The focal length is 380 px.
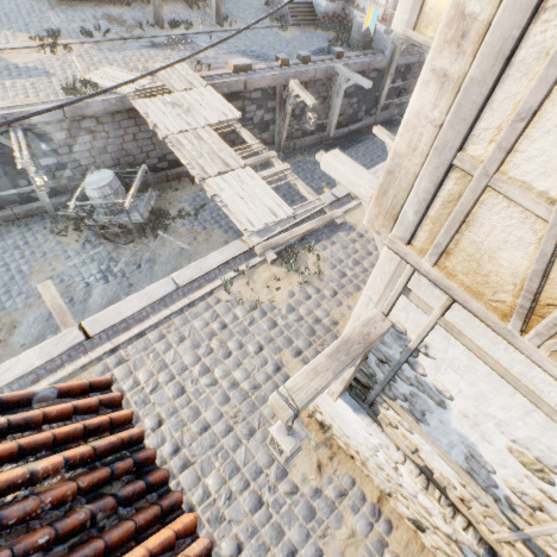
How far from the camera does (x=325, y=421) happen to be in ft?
20.5

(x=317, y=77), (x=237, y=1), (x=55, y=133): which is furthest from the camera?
(x=237, y=1)

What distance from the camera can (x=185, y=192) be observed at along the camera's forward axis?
1402cm

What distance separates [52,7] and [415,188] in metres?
19.2

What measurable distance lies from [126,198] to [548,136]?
39.1ft

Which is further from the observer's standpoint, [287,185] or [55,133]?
[287,185]

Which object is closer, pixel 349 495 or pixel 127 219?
pixel 349 495

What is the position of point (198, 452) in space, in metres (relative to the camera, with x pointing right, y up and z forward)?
(-1.18, -2.54, 5.95)

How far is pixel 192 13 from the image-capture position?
644 inches

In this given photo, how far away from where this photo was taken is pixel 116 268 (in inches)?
460

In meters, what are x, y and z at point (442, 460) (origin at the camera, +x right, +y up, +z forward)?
(1.97, -2.15, 4.77)

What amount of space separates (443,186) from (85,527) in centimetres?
316

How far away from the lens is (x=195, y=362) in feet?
22.2

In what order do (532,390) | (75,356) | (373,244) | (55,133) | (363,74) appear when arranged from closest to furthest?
(532,390), (75,356), (373,244), (55,133), (363,74)

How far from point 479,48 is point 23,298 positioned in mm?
12099

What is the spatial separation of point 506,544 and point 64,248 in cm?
1243

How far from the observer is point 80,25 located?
1426 cm

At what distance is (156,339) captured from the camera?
692cm

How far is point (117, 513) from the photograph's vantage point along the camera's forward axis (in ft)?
8.63

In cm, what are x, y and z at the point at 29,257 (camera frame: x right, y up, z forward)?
(-746, 69, 1156)

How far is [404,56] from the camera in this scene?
16.2 meters

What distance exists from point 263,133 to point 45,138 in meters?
7.73
